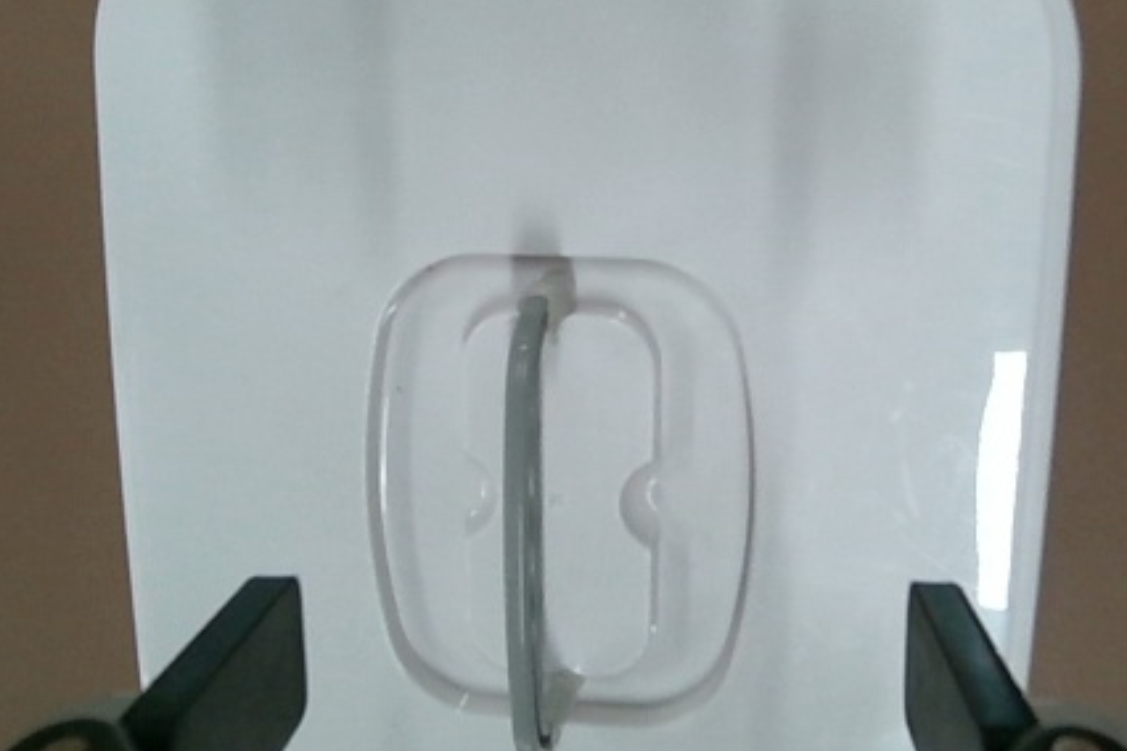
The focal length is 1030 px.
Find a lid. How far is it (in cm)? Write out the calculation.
Pixel: (345, 133)
Edge pixels: (112, 342), (1059, 342)
Apparent span = 1059 − 112 = 947 px
Physical span ≈ 23.2 cm
Depth = focal length × physical span / apparent span = 1030 × 23.2 / 947 = 25.2 cm
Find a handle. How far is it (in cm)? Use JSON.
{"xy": [533, 527], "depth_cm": 25.6}
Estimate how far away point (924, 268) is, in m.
0.236
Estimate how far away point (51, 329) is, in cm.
42.0
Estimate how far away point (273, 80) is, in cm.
23.9
